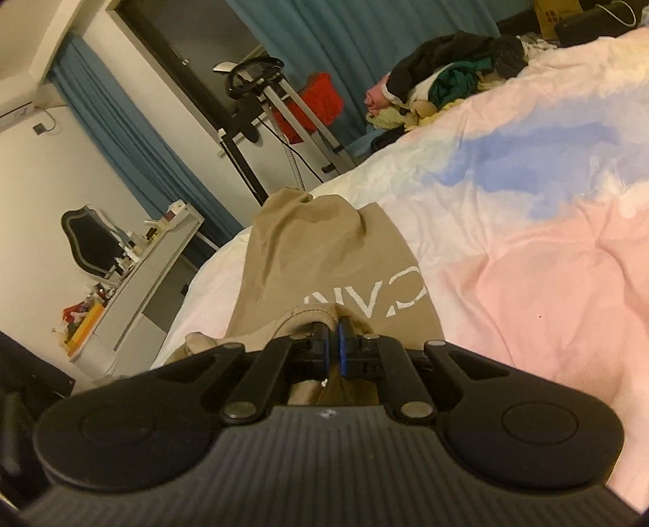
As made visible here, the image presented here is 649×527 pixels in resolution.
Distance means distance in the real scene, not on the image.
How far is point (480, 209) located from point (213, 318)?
0.467 m

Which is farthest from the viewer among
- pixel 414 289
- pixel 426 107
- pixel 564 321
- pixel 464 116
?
pixel 426 107

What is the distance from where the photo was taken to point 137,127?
154.1 centimetres

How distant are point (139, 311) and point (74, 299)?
474 mm

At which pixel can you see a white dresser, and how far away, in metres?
(134, 283), 1.226 metres

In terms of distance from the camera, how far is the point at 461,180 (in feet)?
1.194

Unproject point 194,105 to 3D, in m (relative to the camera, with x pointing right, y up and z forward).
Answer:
(-0.876, 0.957, 1.648)

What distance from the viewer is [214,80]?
1.574m

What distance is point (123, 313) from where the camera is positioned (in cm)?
110.9

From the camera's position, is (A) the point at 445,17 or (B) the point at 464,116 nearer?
(B) the point at 464,116

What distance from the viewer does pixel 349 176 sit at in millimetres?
613

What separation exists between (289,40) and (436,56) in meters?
0.760

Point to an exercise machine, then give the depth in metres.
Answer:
[263,99], 1.045 metres

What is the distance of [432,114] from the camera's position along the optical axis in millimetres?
1028

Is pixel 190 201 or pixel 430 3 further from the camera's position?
pixel 190 201

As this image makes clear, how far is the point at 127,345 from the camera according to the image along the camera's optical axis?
3.453ft

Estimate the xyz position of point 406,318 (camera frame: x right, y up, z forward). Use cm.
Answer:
(6.7, -5.8, 25.5)

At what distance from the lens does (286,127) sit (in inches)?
43.61

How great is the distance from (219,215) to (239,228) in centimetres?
17.1

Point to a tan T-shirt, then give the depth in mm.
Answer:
(324,259), 379 mm
